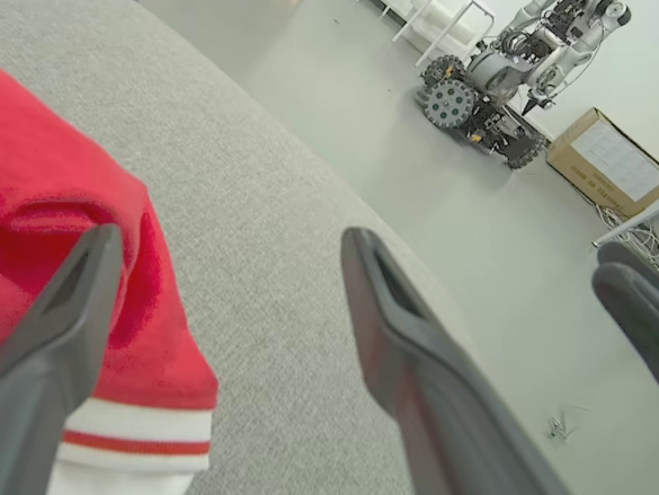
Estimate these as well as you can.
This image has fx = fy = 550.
How far away does the cardboard box at 609,159 sit from the point where this was shot? Answer in a sentence.
=> The image puts the cardboard box at 609,159 at a depth of 341 cm.
Say the depth of pixel 657,90. Answer in a sentence.
=> Pixel 657,90 is at a depth of 342 cm.
Is pixel 521,485 in excess of 4.4 cm from the lens?
=> Yes.
Need the farther of pixel 53,318 and pixel 389,151 from the camera. Answer in a sentence.
=> Seen from the camera, of pixel 53,318 and pixel 389,151 the further one is pixel 389,151.
